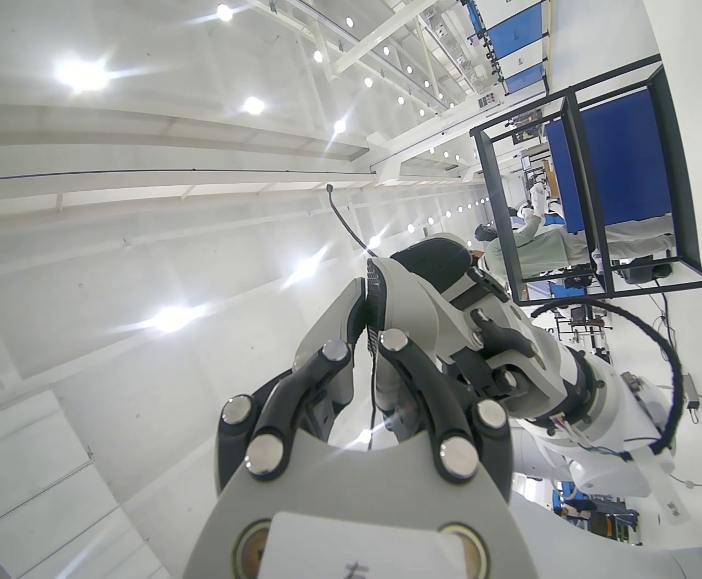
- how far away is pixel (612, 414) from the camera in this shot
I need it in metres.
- Roughly 0.167 m from the viewpoint.
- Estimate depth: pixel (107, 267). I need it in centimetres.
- The depth is 255.7 cm.
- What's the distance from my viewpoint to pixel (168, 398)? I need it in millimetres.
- Depth: 2847 mm.
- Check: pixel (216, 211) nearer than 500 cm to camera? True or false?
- True.
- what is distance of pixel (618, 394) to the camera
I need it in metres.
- Roughly 0.170 m from the viewpoint.
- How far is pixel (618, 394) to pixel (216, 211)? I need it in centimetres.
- Close to 379.2 cm.
